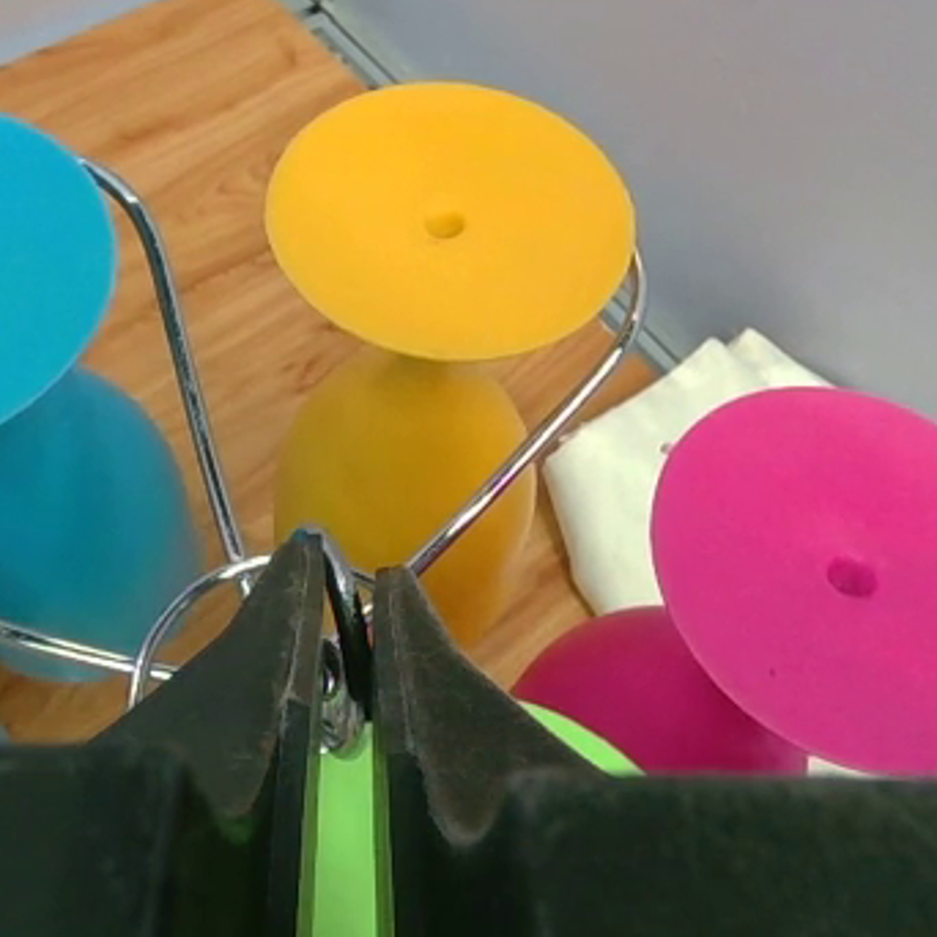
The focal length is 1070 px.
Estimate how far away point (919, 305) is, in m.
0.554
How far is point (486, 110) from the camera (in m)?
0.238
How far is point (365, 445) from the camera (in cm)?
28.9
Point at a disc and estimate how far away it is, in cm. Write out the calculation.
Pixel: (445, 220)
Edge pixels: (267, 221), (634, 221)
Apparent size = 634 - 267 = 367 px
True size ≈ 7.5 cm
Depth = focal length * true size / apparent size = 1070 * 7.5 / 367 = 21.9 cm
